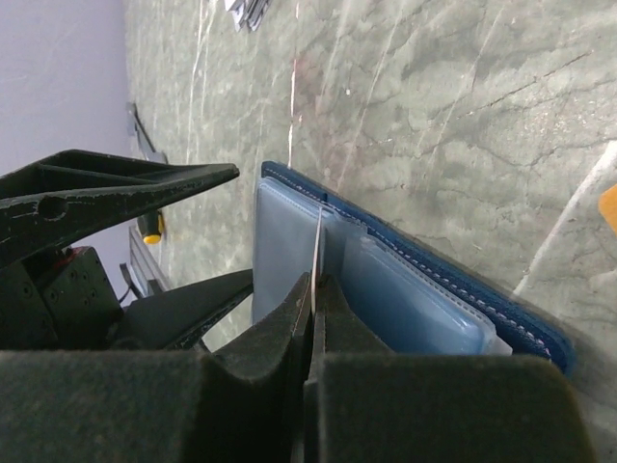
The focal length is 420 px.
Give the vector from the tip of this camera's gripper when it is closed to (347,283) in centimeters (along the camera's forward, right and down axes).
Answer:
(0.1, 1.0, 0.1)

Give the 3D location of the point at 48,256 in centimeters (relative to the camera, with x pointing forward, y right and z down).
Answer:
(19.1, -11.4, 1.1)

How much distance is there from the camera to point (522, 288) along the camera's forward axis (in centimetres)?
9.7

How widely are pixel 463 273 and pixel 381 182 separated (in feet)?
0.14

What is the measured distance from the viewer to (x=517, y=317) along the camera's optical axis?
9.5cm

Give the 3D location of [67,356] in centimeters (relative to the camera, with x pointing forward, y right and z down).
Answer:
(3.5, -1.9, 1.0)

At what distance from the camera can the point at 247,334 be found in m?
0.09

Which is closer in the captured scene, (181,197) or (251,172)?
(181,197)

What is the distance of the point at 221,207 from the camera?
290 millimetres

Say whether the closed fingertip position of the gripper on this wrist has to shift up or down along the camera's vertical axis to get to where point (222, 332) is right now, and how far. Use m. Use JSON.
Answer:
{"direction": "down", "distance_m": 0.057}

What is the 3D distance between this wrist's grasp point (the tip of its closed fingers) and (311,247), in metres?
0.02

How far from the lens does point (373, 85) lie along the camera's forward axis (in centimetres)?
13.8

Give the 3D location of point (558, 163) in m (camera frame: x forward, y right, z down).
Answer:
(0.086, 0.054, -0.015)

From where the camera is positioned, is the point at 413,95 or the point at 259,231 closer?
the point at 413,95

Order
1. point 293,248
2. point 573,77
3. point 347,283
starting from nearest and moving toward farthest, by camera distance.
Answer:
point 573,77 < point 347,283 < point 293,248

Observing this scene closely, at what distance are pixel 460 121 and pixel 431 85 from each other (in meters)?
0.01

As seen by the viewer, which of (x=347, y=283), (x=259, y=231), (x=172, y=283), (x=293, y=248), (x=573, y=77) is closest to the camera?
(x=573, y=77)

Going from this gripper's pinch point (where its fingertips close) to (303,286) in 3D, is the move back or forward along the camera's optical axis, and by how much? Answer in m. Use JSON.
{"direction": "back", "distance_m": 0.023}

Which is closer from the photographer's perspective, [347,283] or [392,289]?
[392,289]

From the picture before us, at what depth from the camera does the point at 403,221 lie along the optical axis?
0.429 ft

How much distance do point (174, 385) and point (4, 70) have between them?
2.256ft

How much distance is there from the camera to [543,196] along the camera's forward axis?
0.295 ft

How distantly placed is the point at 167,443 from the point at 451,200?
0.327 ft

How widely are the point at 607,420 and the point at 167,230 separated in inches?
16.96

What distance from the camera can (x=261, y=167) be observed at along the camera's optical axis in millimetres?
207

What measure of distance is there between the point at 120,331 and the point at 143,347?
2.0cm

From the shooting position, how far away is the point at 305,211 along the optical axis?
0.16m
